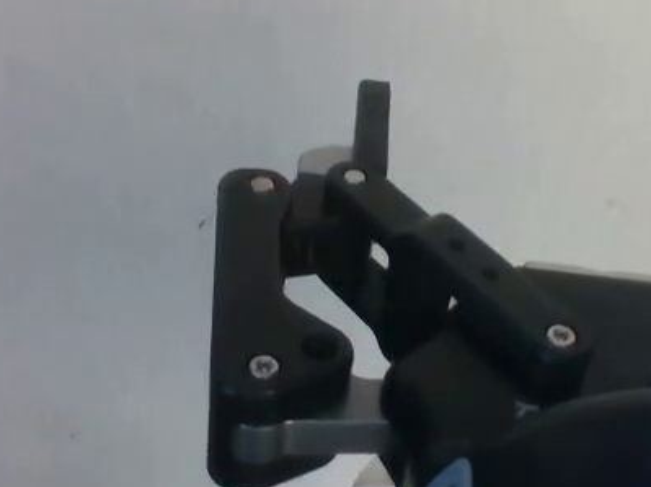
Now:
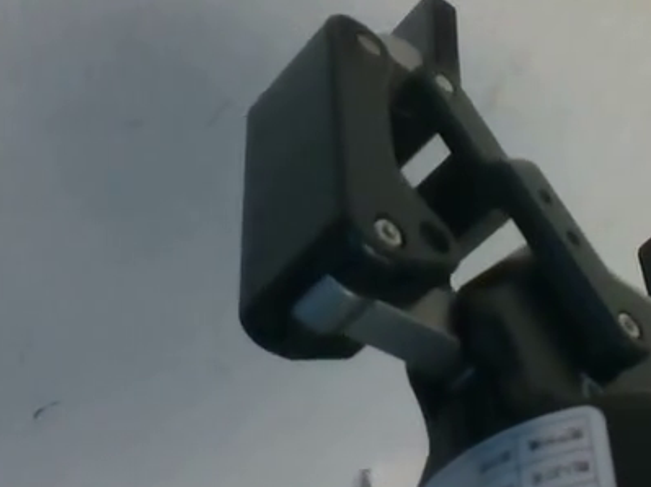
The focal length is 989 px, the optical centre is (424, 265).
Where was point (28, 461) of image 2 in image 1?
[191, 268]
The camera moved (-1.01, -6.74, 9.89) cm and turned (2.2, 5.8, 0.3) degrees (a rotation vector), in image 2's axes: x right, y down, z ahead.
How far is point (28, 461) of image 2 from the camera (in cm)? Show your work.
Match in image 1: (191, 268)
Lens distortion: small
Without the rotation = (191, 268) rotated by (-2.2, -5.8, -0.3) degrees = (82, 308)
Parallax in y = 308 - 461 = -153 px
Pixels from centre = 308 - 265 = 43 px
Depth = (focal length × move down - pixels from centre × move ahead) / parallax = (989 × (-6.74) - 43 × 9.89) / (-153) = (-6665.86 - 425.27) / (-153) = -7091.13 / (-153) = 46.3 cm
